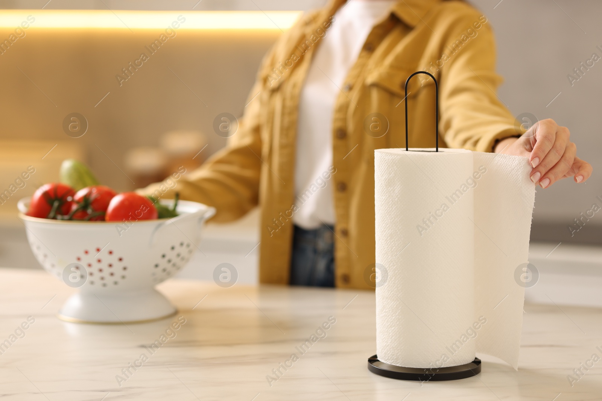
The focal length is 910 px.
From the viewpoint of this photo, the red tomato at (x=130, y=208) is one hundred twenty centimetres away.
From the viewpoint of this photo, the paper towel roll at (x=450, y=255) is ninety-seven centimetres away.
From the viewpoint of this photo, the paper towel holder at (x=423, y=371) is ninety-nine centimetres away.
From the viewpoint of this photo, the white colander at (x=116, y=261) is one hundred nineteen centimetres away.
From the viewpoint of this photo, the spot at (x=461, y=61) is one hundred forty-six centimetres away.
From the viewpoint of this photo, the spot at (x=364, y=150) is one hundred fifty-seven centimetres away.
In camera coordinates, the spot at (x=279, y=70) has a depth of one hundred seventy centimetres.
